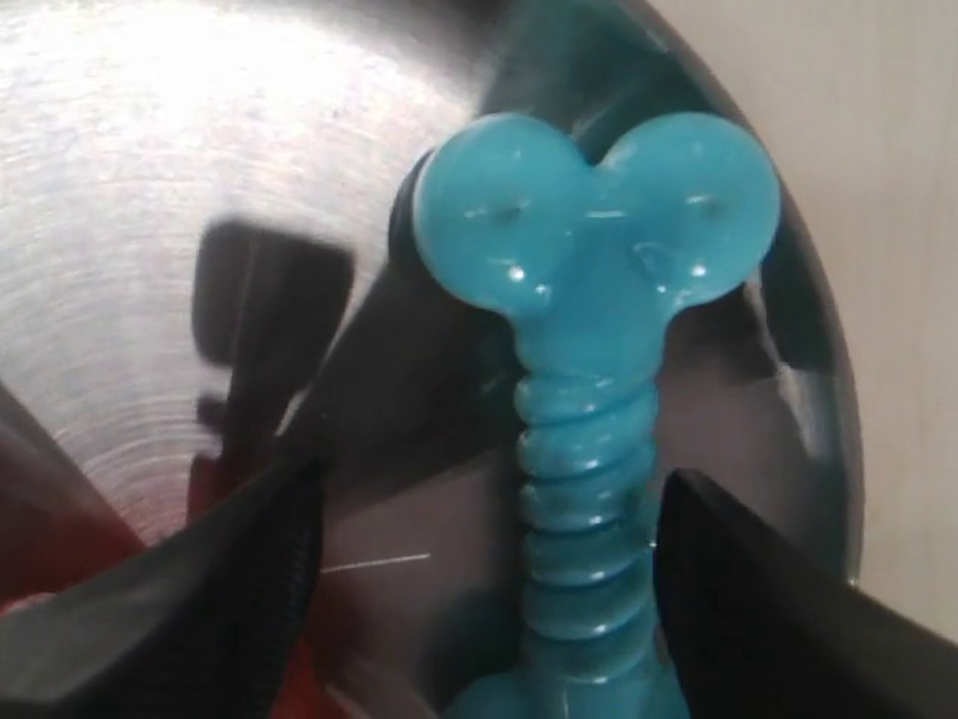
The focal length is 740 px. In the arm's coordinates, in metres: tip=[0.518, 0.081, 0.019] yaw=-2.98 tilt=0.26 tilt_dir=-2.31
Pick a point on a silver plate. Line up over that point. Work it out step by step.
Silver plate: pixel (150, 181)
Spot straight below the gripper: (457, 475)
Gap right in the picture ≈ -0.053 m
Gap up in the picture ≈ 0.055 m
Picture right, in the arm's axes = (cos(yaw), sin(yaw)) = (cos(-2.98), sin(-2.98)) = (-0.987, -0.161)
Picture up, in the arm's axes = (-sin(yaw), cos(yaw)) = (0.161, -0.987)
Move = gap right × picture right + gap up × picture up = -0.053 × (-0.987, -0.161) + 0.055 × (0.161, -0.987) = (0.061, -0.046) m
New position = tip + move = (0.518, 0.081) + (0.061, -0.046) = (0.579, 0.035) m
Length of the move = √(0.061² + (-0.046)²) = 0.076 m
Lined up to begin with (within 0.02 m)? 0.076 ≥ 0.02, so no
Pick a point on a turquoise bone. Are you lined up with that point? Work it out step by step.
Turquoise bone: pixel (590, 376)
Spot straight below the gripper: (457, 475)
Gap right in the picture ≈ 0.018 m
Gap up in the picture ≈ 0.025 m
Picture right, in the arm's axes = (cos(yaw), sin(yaw)) = (cos(-2.98), sin(-2.98)) = (-0.987, -0.161)
Picture up, in the arm's axes = (-sin(yaw), cos(yaw)) = (0.161, -0.987)
Move = gap right × picture right + gap up × picture up = 0.018 × (-0.987, -0.161) + 0.025 × (0.161, -0.987) = (-0.014, -0.028) m
New position = tip + move = (0.518, 0.081) + (-0.014, -0.028) = (0.504, 0.053) m
Length of the move = √((-0.014)² + (-0.028)²) = 0.031 m
Lined up (within 0.02 m)? 0.031 ≥ 0.02, so no
